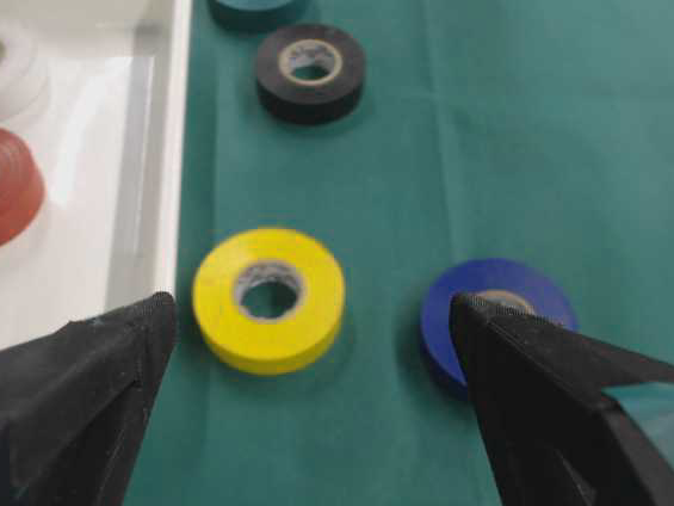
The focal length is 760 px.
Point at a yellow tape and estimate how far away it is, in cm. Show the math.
Position in the image: (265, 346)
Edge pixels: (193, 301), (344, 301)
Size in pixels = 344 - 193 = 151 px
Real size ≈ 7.4 cm
Depth = focal length × real size / size in pixels = 760 × 7.4 / 151 = 37.2 cm
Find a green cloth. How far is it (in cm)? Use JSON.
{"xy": [523, 130], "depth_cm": 45.4}
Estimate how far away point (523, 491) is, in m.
0.128
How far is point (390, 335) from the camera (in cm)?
38.4
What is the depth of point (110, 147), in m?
0.443
